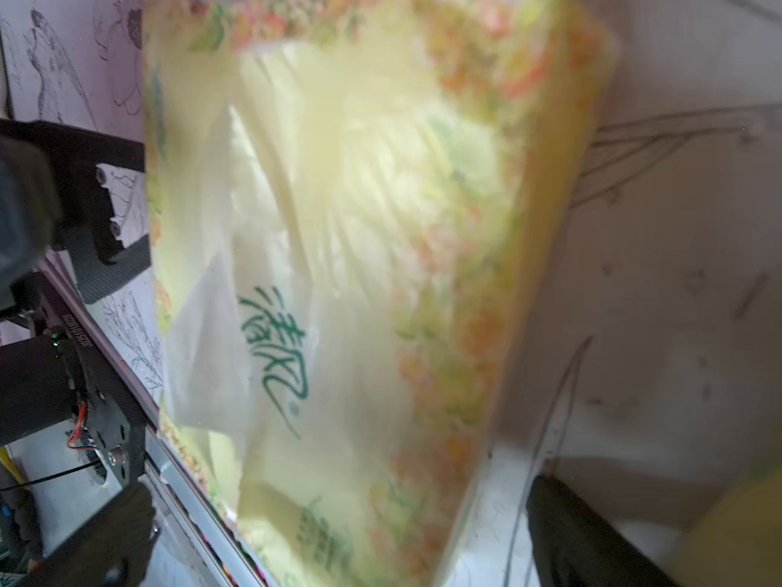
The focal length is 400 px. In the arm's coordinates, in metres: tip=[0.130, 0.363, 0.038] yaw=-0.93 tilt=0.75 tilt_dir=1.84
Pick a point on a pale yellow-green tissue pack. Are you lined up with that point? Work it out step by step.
Pale yellow-green tissue pack: at (337, 271)
Where the gripper would land if it went straight down: (345, 507)
Gap right in the picture: about 0.008 m
Gap up in the picture: about 0.056 m
Picture right, in the arm's axes = (cos(yaw), sin(yaw)) = (cos(-0.93), sin(-0.93)) = (0.598, -0.802)
Picture up, in the arm's axes = (-sin(yaw), cos(yaw)) = (0.802, 0.598)
Move = gap right * picture right + gap up * picture up = 0.008 * (0.598, -0.802) + 0.056 * (0.802, 0.598) = (0.050, 0.027) m
Target = tip + move = (0.130, 0.363) + (0.050, 0.027) = (0.180, 0.390) m
Distance to move = sqrt(0.050^2 + 0.027^2) = 0.057 m
Lined up (within 0.02 m)? 0.057 >= 0.02, so no
